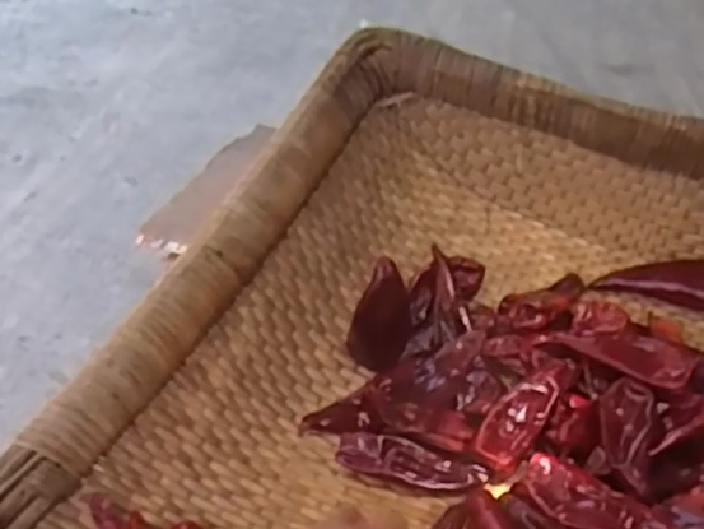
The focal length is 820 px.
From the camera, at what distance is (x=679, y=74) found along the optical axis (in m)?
2.151

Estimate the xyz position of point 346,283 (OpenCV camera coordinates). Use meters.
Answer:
(-0.003, 0.014, 0.599)

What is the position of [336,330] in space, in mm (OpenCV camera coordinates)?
(-11, 47, 581)

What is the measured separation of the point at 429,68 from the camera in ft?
2.021

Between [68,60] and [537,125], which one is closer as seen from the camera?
[537,125]

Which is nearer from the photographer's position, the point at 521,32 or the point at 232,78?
the point at 232,78

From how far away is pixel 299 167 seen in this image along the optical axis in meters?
0.577

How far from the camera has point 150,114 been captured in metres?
1.837

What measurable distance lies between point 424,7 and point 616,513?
7.596 feet

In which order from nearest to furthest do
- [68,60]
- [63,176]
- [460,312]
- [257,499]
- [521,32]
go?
[257,499], [460,312], [63,176], [68,60], [521,32]

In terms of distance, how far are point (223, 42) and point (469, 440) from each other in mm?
1868

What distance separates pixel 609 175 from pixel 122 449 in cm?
39.2

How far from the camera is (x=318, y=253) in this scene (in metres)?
0.592

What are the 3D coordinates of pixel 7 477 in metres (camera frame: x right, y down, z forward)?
(-0.180, 0.111, 0.432)

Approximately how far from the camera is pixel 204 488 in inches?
19.50

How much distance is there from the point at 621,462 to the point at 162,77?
5.660ft

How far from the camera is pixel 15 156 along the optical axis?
1701 mm

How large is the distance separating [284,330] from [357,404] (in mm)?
70

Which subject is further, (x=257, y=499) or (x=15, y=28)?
(x=15, y=28)

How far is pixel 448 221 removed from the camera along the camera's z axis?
0.655 metres

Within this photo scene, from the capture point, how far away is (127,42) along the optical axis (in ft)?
7.035

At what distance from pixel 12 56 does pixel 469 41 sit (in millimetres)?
1193

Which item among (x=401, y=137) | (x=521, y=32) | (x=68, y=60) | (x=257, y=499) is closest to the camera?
(x=257, y=499)
